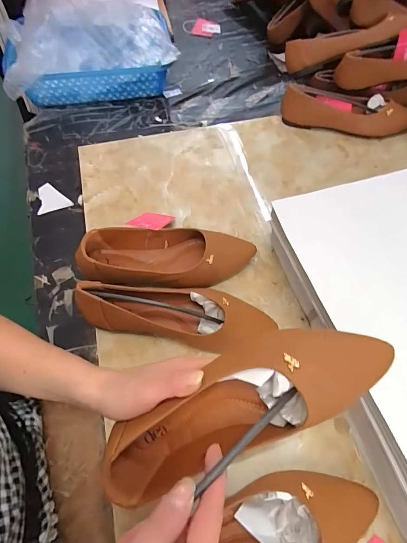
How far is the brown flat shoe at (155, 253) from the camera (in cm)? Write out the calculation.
Edge pixels: (75, 252), (252, 258)
Actual span across the view ≈ 25.1 cm
Span in the image = √((252 - 75)² + (258 - 252)²) = 177 px
Focal length ≈ 340 px
Depth = focal length · actual span / span in the image = 340 · 25.1 / 177 = 48.2 cm
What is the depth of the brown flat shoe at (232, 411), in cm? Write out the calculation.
Edge pixels: (102, 476), (389, 344)
Actual span across the view ≈ 25.9 cm
Span in the image = √((389 - 102)² + (476 - 344)²) = 316 px
Depth = focal length · actual span / span in the image = 340 · 25.9 / 316 = 27.9 cm
